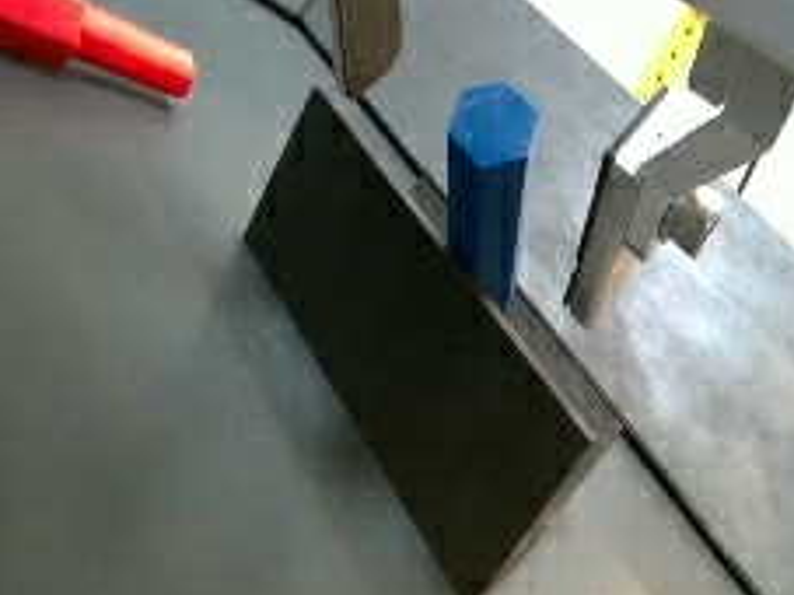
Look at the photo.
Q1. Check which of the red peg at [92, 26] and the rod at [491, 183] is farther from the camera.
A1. The red peg.

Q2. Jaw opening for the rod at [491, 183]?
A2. 0.7 inches.

